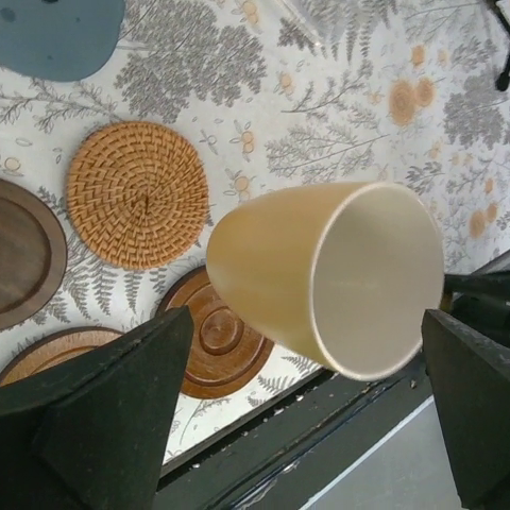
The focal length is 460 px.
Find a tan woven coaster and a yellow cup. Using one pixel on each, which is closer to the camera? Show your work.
Tan woven coaster: pixel (138, 188), depth ≈ 30.5 cm
Yellow cup: pixel (344, 286), depth ≈ 22.6 cm
Comparison: 22.6 < 30.5
Closer: yellow cup
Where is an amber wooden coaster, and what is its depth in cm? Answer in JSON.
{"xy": [72, 342], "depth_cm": 28.9}
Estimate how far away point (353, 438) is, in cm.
50.3
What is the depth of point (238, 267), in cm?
19.9
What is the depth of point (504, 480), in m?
0.086
